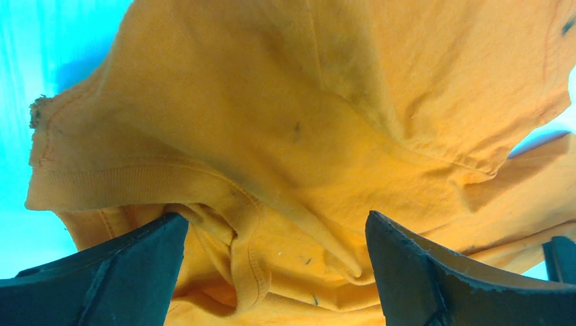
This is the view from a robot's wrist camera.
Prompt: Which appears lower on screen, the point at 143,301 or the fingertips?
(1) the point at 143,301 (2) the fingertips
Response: 1

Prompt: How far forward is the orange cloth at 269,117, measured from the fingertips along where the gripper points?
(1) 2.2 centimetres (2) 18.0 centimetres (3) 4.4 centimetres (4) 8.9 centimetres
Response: 1

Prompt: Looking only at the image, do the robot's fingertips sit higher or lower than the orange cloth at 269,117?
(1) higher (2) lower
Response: 2

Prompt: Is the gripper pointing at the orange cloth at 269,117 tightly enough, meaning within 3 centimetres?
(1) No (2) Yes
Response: 1

